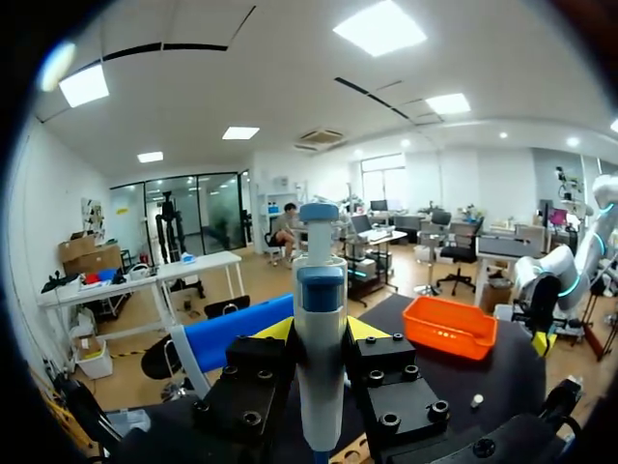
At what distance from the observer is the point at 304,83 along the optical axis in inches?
74.90

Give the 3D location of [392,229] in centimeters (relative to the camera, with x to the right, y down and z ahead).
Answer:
(94.8, -15.6, 251.5)

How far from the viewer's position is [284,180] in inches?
186.59

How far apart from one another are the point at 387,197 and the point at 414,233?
1407 millimetres

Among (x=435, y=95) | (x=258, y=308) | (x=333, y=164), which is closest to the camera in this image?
(x=258, y=308)

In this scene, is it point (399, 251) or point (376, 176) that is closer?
point (399, 251)

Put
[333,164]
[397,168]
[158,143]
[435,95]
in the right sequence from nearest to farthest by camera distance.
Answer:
[435,95], [158,143], [397,168], [333,164]

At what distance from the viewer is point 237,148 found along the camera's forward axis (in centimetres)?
401.4

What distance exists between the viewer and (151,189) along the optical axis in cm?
389.5

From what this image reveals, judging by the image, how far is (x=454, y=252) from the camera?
215.7 cm

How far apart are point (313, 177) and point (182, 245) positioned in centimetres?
386.3

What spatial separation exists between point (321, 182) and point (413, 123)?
3080mm

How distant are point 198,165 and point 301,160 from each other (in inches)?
112.86

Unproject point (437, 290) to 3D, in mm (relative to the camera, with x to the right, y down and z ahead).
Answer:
(1546, 631, 2289)

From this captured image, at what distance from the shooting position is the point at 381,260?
298.3 cm

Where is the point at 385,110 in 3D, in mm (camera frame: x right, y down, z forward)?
(1078, -2103, 2681)

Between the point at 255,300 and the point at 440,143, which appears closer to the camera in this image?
the point at 255,300

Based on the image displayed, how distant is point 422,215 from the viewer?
13.675 ft

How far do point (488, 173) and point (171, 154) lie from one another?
7053 millimetres

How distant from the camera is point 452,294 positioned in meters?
2.085

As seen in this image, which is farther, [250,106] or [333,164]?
[333,164]

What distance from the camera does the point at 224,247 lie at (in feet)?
17.647

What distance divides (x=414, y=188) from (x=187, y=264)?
5.315 m
